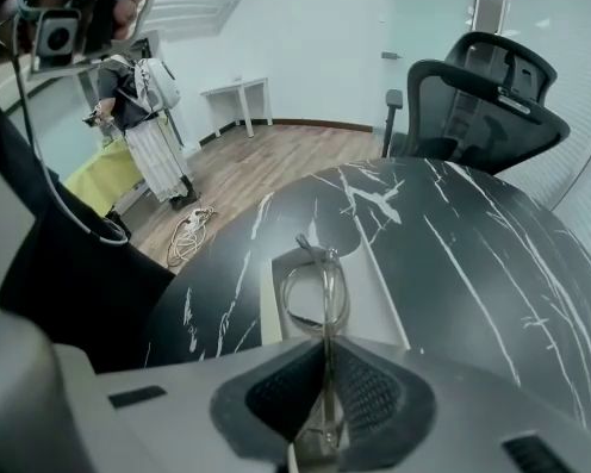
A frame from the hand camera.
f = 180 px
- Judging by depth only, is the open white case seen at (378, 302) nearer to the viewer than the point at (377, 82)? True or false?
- true
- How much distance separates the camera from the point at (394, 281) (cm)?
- around 14.2cm
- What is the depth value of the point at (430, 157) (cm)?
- around 57.1cm
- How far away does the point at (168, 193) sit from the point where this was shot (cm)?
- around 141.3cm
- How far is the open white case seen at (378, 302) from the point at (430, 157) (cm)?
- around 74.4cm
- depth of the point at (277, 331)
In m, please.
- around 0.133m
